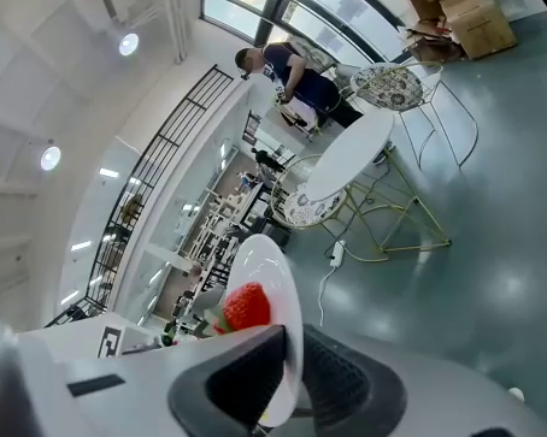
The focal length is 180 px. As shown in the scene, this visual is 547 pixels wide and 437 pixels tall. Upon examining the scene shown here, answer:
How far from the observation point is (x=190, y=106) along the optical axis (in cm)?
447.9

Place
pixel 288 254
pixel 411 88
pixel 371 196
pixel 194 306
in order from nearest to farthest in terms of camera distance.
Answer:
pixel 411 88 < pixel 371 196 < pixel 194 306 < pixel 288 254

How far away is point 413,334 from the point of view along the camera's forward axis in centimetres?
58.3

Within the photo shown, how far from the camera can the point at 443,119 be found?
1.050 m

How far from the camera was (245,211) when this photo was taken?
2.488m

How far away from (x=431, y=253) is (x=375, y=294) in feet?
1.288

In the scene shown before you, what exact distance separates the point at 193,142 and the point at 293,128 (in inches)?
109.24

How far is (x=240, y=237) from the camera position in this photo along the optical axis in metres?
2.386

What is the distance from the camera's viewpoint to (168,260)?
4.418 m

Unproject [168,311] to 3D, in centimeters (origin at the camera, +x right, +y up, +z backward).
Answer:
(-323.3, -268.5, -471.7)

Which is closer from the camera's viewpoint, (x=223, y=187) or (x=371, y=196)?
(x=371, y=196)

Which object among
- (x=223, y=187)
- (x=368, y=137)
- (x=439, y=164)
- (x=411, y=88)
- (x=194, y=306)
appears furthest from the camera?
(x=223, y=187)

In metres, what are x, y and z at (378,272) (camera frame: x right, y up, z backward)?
(0.640, -0.322, -0.965)

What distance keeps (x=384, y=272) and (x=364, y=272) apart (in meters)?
0.158

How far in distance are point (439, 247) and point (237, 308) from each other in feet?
3.416

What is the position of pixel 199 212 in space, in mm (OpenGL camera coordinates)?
(-2059, 189, -4974)

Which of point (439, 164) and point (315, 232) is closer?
point (439, 164)

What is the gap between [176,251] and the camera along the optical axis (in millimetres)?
4772

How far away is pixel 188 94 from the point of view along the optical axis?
4.353 m

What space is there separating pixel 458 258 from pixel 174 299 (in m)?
6.078

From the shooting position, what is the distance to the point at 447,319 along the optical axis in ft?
1.607

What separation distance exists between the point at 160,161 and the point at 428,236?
215.86 inches

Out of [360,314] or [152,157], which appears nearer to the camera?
[360,314]
